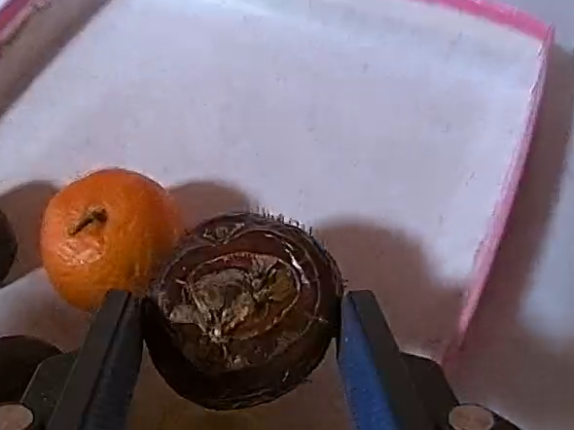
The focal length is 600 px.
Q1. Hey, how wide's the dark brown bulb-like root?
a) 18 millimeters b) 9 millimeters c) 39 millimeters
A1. c

